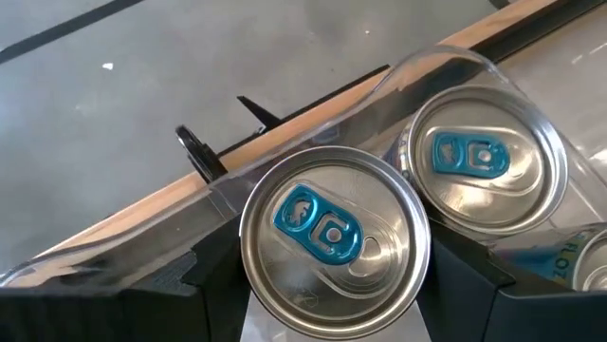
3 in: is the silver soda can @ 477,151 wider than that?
nope
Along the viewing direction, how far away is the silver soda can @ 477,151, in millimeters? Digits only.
92
